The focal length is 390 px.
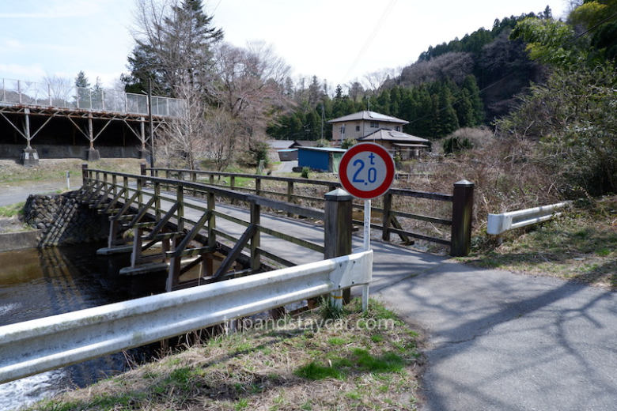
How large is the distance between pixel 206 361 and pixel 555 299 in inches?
142

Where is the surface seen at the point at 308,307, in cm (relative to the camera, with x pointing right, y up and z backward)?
(0, -116, -443)

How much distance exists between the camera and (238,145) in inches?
1267

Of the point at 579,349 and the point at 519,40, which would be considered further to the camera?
the point at 519,40

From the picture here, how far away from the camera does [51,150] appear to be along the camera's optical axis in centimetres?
2862

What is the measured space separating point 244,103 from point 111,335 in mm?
35181

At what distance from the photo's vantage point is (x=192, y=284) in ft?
27.2

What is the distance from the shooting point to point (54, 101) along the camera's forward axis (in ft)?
88.0

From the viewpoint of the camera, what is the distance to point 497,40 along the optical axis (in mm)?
61875

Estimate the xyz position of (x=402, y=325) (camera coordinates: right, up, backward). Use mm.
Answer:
(852, -1090, -3525)

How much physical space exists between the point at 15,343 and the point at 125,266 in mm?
11951

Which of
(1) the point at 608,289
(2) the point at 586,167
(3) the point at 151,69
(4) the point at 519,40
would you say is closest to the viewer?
(1) the point at 608,289

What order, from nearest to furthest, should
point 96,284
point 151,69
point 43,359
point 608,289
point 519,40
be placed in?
point 43,359
point 608,289
point 96,284
point 151,69
point 519,40

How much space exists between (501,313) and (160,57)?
39.8m

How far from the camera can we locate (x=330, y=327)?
11.3 ft

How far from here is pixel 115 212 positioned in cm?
1348

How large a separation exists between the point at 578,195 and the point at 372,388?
889 cm

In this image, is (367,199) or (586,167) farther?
(586,167)

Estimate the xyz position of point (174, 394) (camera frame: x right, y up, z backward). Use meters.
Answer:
(-0.81, -1.14, -2.34)

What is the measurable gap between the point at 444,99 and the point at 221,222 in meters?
54.7

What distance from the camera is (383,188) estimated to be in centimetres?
355

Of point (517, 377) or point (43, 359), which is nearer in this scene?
point (43, 359)

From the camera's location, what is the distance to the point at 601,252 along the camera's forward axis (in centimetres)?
578
